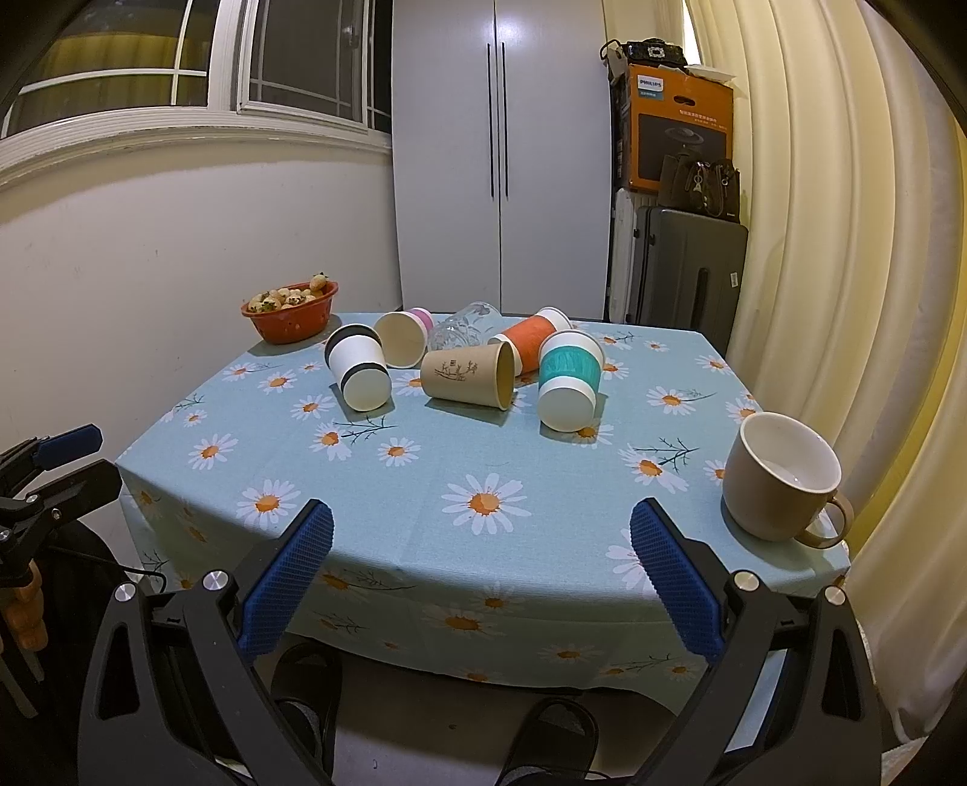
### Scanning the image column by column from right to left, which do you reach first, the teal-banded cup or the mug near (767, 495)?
The mug.

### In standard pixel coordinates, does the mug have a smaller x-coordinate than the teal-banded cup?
No.

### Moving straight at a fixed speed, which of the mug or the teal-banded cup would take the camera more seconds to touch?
The teal-banded cup.

